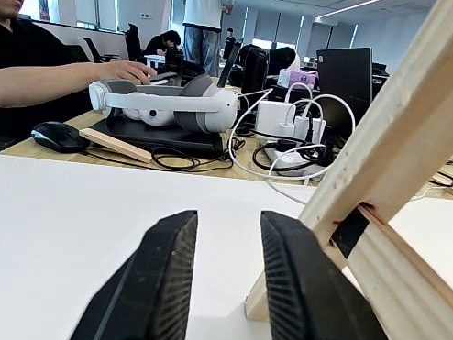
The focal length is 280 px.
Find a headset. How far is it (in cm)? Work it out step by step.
Position in the image: (202, 107)
Edge pixels: (92, 103), (237, 103)
Apparent span = 237 - 92 = 145 px
True span ≈ 27.8 cm
Depth = focal length × true span / apparent span = 280 × 27.8 / 145 = 53.7 cm
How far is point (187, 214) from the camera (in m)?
0.097
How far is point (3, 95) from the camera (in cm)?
59.6
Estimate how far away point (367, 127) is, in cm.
10.2
